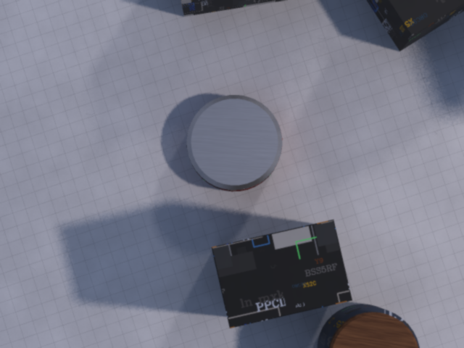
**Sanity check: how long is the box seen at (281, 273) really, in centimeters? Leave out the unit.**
9.7

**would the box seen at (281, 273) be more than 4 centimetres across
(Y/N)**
Y

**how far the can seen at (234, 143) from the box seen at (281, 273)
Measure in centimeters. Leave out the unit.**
17.9

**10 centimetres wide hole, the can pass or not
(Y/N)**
Y

